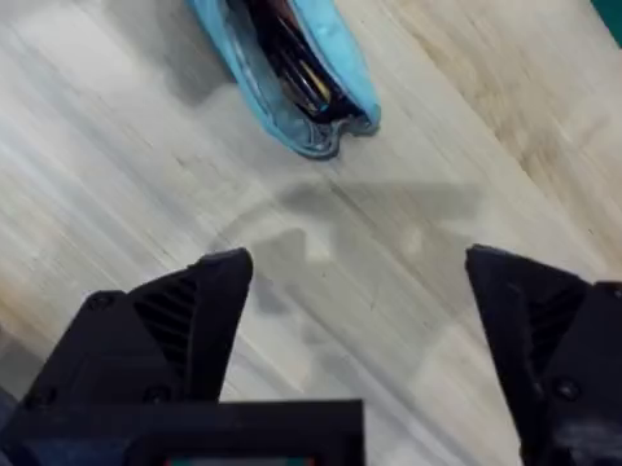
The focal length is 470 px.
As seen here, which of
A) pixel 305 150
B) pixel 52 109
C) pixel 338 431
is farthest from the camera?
pixel 52 109

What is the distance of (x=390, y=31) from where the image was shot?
0.39 metres

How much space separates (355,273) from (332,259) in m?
0.02

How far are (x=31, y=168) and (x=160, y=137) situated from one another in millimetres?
102

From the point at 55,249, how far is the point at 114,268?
4.8 centimetres

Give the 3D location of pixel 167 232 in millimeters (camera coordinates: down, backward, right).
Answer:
(-1, -406, -117)

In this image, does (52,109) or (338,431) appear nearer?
(338,431)

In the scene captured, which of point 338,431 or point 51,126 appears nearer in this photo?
point 338,431

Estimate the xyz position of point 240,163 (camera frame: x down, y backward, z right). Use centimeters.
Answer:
(-5.8, -40.0, -5.8)

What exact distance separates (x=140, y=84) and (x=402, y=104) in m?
0.21

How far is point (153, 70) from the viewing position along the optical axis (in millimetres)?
388

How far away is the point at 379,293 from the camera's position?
0.42 m

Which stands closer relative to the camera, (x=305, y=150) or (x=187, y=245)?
(x=305, y=150)

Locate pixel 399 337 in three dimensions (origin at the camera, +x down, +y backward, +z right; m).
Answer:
(0.094, -0.423, 0.080)

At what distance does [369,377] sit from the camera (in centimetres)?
42.7

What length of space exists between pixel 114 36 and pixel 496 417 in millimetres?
468

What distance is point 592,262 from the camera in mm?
417

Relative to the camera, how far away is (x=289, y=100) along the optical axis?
1.145 feet

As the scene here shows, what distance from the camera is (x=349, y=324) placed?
420 mm

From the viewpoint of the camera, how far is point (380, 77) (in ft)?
1.28

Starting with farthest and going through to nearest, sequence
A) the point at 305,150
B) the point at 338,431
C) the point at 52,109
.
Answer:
the point at 52,109
the point at 305,150
the point at 338,431

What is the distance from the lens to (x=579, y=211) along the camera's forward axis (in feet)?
1.35

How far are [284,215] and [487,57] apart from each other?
0.22 m
